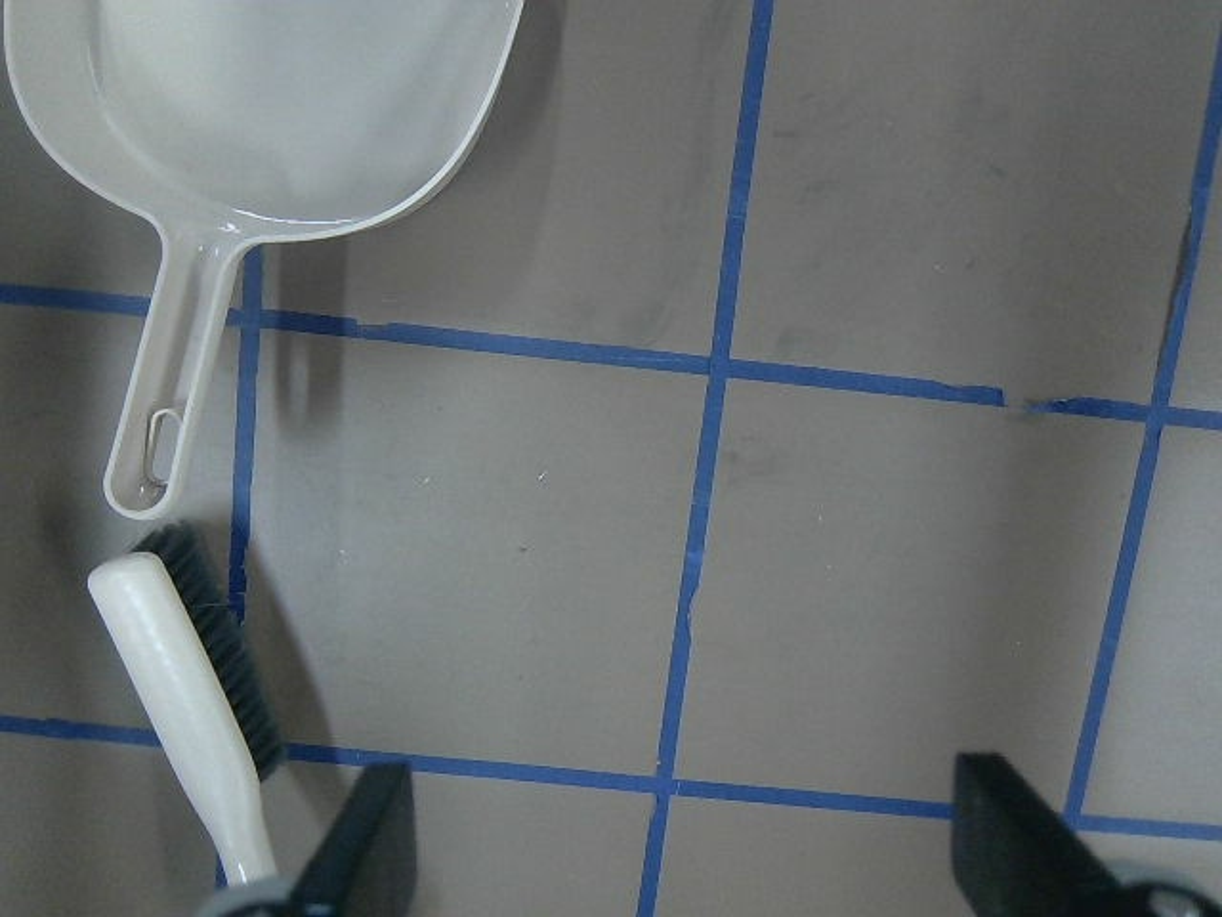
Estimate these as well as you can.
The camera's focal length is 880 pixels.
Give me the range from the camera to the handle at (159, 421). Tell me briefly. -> Looking through the camera, the handle at (159, 421) is about 38.5 cm away.
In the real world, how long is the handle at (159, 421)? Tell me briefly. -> In real life, the handle at (159, 421) is about 12.8 cm long.
